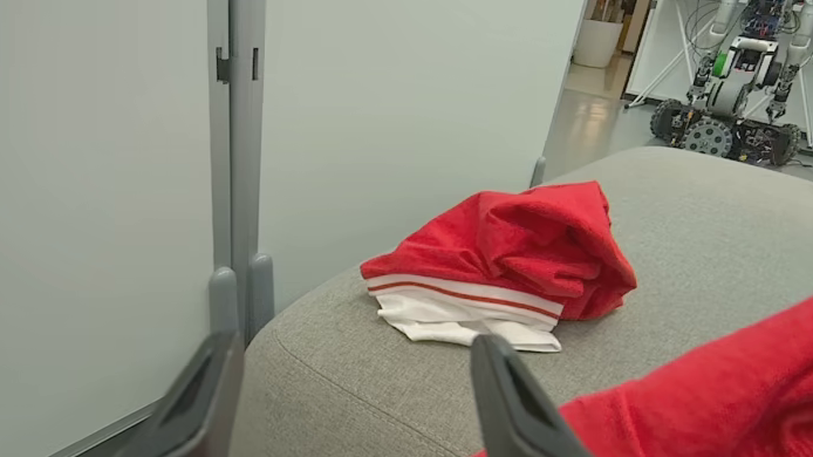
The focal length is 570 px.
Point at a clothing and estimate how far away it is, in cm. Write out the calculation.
Position in the image: (509, 265)
Edges: (387, 319), (612, 237)
Size in pixels = √((612 - 387)² + (319 - 237)²) = 239 px
Physical size ≈ 16.6 cm
Distance from the camera = focal length × physical size / size in pixels = 570 × 16.6 / 239 = 39.6 cm
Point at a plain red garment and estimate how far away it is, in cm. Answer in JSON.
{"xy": [774, 447], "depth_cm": 11.5}
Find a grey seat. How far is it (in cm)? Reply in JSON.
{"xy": [738, 236], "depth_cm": 64.0}
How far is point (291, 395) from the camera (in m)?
0.433
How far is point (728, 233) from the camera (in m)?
0.643
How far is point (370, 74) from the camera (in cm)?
81.4
